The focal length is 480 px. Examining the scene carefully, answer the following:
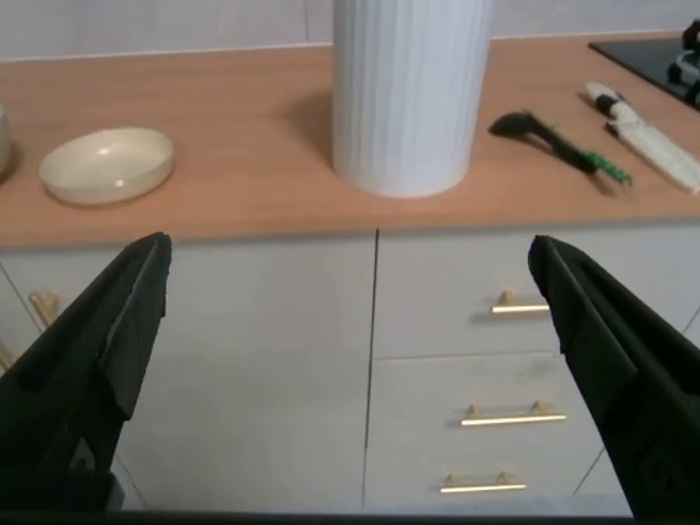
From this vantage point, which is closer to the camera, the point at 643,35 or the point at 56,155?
the point at 56,155

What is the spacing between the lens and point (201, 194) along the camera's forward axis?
454mm

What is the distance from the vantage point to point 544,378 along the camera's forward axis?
2.199 ft

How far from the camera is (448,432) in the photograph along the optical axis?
751 millimetres

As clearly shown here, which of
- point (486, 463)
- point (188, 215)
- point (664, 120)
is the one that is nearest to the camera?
point (188, 215)

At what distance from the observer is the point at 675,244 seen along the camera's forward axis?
0.52 metres

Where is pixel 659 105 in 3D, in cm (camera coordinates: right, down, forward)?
(40.5, -20.6, 65.2)

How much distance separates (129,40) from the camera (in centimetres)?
85.3

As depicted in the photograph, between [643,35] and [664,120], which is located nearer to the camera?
[664,120]

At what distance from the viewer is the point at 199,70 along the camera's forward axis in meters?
0.74

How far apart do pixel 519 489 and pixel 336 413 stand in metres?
0.43

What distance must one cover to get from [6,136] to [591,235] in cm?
60.1

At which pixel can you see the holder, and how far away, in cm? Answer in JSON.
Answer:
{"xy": [409, 89], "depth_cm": 39.2}

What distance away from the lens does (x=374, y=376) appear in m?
0.64

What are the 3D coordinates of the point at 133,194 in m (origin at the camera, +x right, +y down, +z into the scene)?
(-0.207, -0.065, 0.442)

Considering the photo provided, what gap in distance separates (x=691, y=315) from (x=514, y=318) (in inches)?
8.58

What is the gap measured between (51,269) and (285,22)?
620 mm

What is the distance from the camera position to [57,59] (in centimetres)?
80.6
